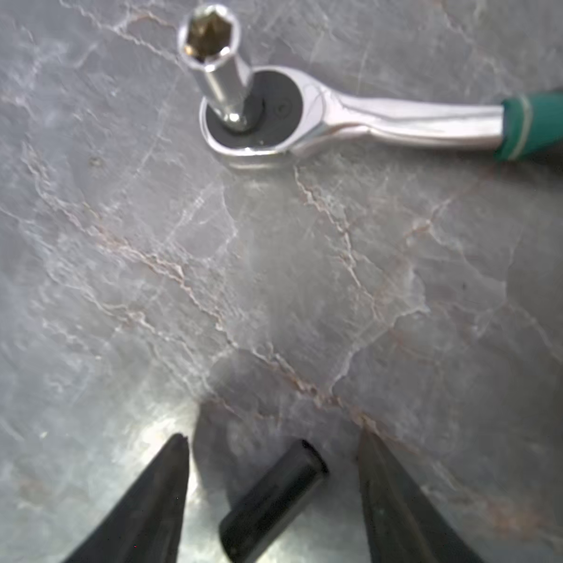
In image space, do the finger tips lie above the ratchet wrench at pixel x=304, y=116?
No.
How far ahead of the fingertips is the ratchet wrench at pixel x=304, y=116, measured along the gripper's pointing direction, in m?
0.037 m.
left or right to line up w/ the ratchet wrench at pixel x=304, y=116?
Right.
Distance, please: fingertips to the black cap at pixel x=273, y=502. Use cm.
1.4 cm.
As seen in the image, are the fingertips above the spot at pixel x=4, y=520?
Yes.
